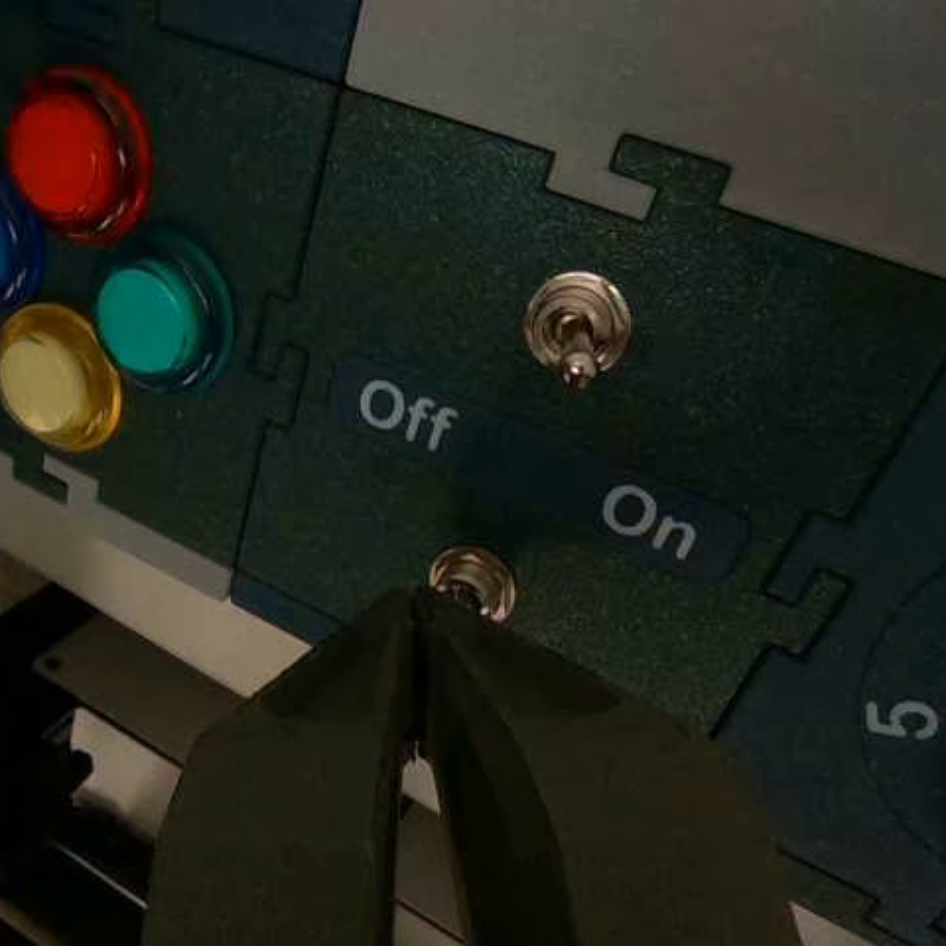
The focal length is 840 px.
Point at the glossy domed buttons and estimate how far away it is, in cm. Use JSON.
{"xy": [67, 152], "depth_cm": 15.4}
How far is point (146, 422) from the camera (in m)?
0.180
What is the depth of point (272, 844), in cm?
7.0
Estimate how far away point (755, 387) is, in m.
0.128
